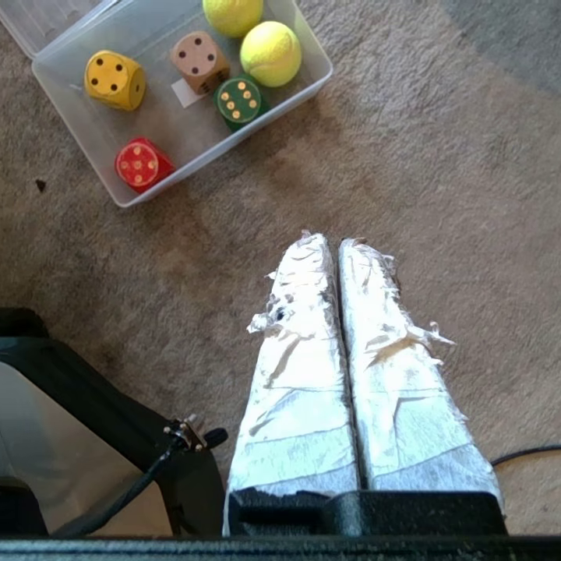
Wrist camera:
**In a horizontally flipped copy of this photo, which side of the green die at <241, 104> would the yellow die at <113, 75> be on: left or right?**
right

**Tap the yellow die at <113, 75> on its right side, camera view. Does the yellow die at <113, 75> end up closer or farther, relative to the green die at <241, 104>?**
farther

